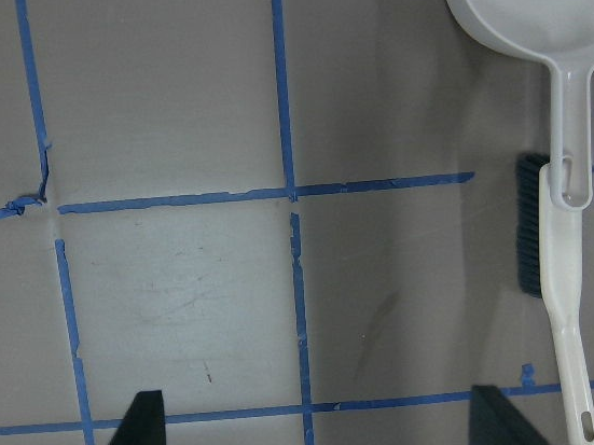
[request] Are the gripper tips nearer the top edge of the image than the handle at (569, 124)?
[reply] no
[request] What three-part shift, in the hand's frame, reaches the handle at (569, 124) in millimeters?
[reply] right 235 mm, then up 110 mm, then forward 278 mm
